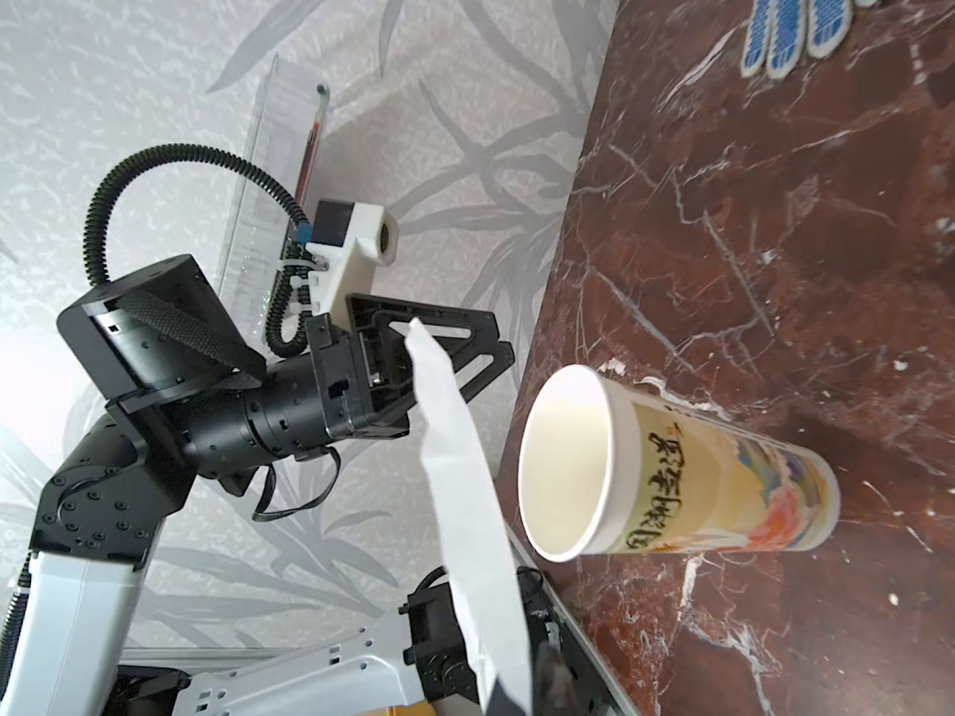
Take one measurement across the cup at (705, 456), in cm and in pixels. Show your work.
Real span ~ 17.3 cm
Opposite edges: (518, 465), (813, 452)
Span in pixels = sqrt((813 - 518)**2 + (465 - 452)**2) = 295 px
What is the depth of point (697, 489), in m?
0.23
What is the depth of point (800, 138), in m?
0.36
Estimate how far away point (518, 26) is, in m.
0.68
